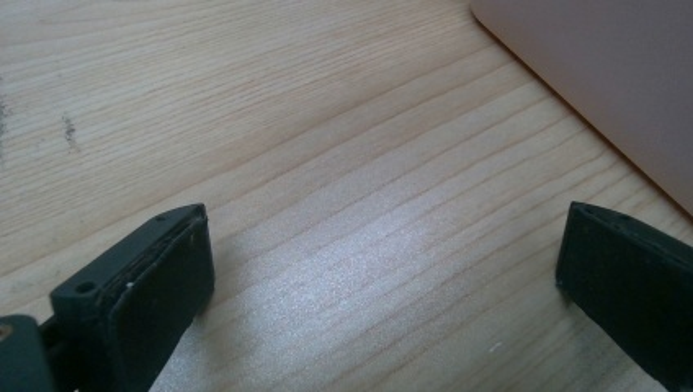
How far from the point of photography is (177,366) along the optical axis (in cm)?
9.3

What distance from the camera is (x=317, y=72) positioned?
0.137 meters

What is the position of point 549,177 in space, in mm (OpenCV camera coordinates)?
(68, -6, 119)

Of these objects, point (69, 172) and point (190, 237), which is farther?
point (69, 172)

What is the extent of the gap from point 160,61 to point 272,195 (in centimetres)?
7.6

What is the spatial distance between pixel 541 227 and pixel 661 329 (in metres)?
0.050

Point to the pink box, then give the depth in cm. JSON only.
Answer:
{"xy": [607, 84], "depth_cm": 11.2}

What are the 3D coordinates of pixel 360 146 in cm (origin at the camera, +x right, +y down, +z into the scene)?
(0.5, -1.7, 12.3)

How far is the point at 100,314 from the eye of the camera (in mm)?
53

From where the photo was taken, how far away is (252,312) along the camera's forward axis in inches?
3.92

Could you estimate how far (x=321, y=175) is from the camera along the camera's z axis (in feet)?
0.387

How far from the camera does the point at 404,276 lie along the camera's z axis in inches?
4.10

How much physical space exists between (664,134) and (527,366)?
8.0cm

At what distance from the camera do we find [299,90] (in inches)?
5.24

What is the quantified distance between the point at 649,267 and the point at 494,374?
4.8 centimetres

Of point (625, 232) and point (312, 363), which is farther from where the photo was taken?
point (312, 363)

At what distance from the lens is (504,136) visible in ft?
0.412

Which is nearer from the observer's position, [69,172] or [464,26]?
[69,172]
